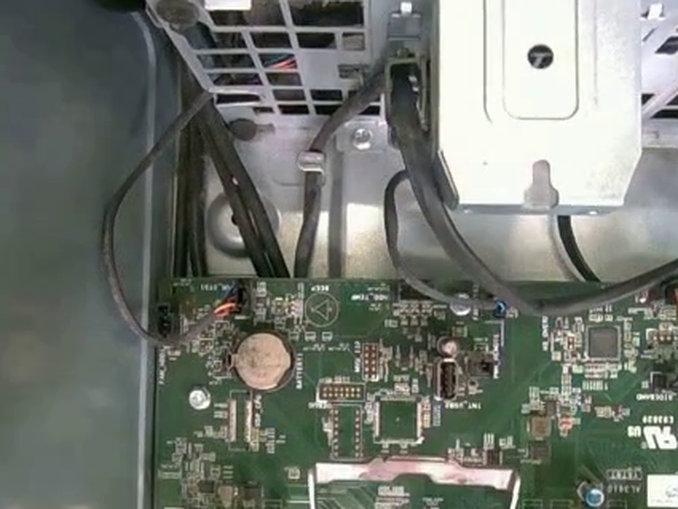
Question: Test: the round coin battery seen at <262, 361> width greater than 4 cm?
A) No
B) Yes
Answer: A) No

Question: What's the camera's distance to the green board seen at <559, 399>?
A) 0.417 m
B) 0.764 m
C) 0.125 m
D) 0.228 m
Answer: D) 0.228 m

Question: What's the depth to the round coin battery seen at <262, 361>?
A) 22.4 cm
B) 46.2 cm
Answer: A) 22.4 cm

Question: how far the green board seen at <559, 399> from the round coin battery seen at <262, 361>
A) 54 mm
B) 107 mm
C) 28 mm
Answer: B) 107 mm

